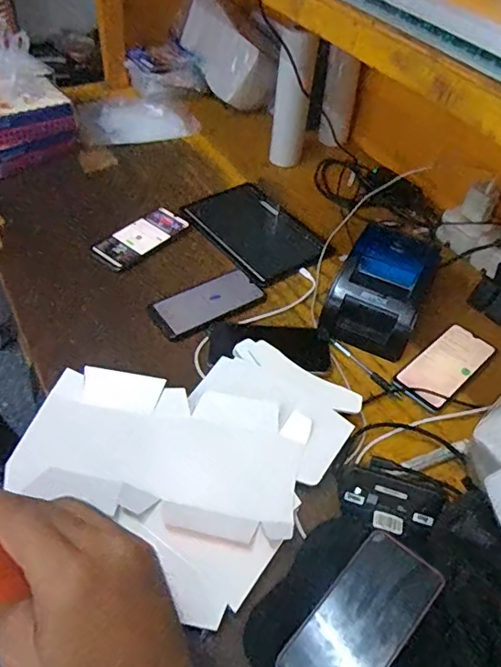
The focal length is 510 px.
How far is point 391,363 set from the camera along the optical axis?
2.325 ft

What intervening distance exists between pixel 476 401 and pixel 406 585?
0.949ft

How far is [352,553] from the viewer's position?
0.506 m

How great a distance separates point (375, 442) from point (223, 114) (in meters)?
0.840

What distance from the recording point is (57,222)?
3.271 feet

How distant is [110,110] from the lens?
107.2 cm

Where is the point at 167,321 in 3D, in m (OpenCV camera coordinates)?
(-0.116, -0.017, 0.720)

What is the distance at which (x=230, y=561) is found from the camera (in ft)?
1.678

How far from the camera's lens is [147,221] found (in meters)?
0.868

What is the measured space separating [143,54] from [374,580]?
115.3 cm

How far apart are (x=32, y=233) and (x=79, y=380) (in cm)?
52.2

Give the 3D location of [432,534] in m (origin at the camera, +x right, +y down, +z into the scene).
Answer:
(0.180, 0.199, 0.507)

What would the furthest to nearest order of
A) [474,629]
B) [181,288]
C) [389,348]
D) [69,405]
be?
[181,288] > [389,348] > [69,405] > [474,629]

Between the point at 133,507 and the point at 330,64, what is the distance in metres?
0.909

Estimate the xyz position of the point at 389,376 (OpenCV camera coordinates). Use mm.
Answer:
(189, 59, 695)

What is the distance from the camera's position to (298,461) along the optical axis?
1.914 ft

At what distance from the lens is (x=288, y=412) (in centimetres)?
62.2

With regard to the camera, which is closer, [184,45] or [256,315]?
[256,315]

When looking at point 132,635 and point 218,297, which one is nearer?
point 132,635

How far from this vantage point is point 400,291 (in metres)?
0.711

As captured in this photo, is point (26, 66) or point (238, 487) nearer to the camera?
point (238, 487)

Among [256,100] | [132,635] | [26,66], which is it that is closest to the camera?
[132,635]

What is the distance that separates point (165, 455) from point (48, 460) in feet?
0.436
